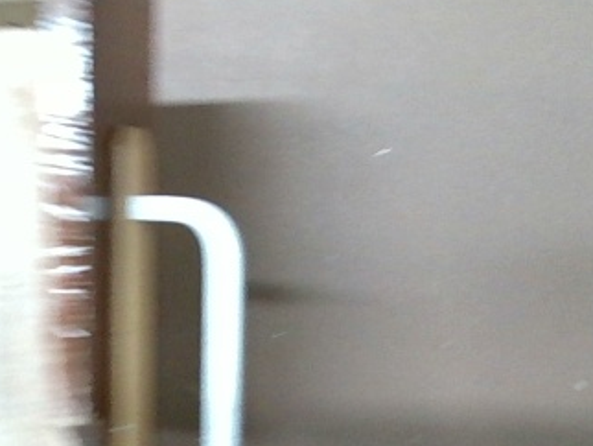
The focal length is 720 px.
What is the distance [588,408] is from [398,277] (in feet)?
0.348

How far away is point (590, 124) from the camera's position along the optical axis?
0.347m

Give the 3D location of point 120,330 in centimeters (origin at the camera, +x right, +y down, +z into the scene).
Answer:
(-5.2, 3.2, 20.3)

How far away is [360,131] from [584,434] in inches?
6.97

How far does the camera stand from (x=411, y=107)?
13.92 inches

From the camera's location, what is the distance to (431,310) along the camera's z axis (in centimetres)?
35.0

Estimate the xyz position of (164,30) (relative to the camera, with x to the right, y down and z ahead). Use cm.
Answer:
(-6.7, -9.6, 36.5)

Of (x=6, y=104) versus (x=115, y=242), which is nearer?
(x=115, y=242)

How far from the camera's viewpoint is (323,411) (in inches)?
13.91

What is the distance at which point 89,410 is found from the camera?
0.182 metres

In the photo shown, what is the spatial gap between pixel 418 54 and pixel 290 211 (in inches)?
3.69

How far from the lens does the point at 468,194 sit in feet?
1.149

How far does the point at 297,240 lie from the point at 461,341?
0.302 ft

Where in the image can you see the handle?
(218, 413)

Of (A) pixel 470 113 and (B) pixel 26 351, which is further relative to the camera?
(A) pixel 470 113

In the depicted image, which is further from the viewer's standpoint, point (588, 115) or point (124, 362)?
point (588, 115)

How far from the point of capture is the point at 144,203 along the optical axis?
216 millimetres

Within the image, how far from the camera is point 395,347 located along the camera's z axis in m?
0.351
